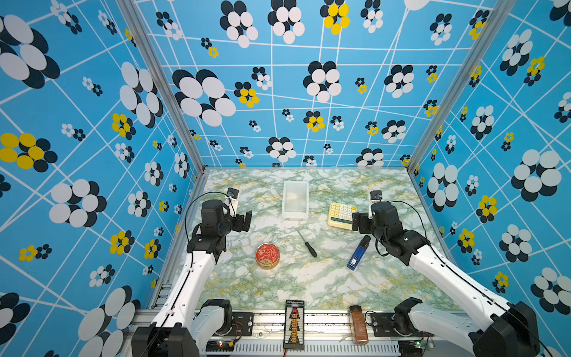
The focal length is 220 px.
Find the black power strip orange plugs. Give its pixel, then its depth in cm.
(294, 339), 70.5 cm
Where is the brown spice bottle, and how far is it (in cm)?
(359, 327), 70.9 cm
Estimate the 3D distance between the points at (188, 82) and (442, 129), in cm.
113.9
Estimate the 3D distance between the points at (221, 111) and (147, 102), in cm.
29.0
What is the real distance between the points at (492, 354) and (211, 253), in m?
0.608
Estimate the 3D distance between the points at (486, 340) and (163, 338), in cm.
61.1
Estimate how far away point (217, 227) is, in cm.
61.1
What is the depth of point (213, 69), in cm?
86.7
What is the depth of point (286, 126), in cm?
106.7
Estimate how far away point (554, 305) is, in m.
0.581
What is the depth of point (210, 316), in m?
0.585
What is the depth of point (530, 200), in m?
0.639
